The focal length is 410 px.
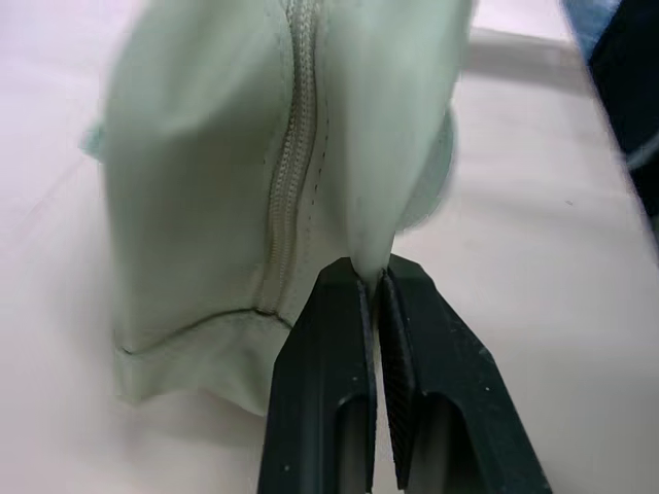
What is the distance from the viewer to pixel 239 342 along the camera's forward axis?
0.418ft

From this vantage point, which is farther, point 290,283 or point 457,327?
point 290,283

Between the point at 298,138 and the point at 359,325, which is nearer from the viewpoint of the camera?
the point at 359,325

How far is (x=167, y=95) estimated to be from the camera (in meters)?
0.09

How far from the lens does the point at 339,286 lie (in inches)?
2.98

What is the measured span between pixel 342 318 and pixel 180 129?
0.06 metres

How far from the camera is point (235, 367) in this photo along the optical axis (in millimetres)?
132

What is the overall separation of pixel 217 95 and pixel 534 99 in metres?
0.33

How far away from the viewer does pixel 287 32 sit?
0.09m

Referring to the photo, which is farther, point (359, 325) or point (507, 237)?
point (507, 237)

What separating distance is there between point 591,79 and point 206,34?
15.33 inches

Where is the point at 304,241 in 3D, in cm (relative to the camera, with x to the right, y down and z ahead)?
(-0.7, -0.1, 11.1)

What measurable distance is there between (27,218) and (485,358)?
0.998 feet

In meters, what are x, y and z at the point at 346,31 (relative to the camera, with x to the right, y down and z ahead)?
(0.003, -0.046, 0.086)

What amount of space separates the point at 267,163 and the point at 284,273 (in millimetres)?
33

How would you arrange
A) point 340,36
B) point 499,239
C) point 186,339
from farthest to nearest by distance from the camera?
point 499,239 → point 186,339 → point 340,36

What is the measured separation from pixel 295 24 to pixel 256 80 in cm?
1.5

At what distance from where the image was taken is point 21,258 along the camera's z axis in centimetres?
24.6

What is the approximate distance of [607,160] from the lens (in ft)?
0.96

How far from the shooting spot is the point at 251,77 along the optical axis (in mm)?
90

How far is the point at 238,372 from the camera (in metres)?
0.13

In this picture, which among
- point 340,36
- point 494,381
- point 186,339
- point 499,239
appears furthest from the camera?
point 499,239

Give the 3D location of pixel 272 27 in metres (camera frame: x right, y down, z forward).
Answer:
(-0.013, -0.049, 0.089)
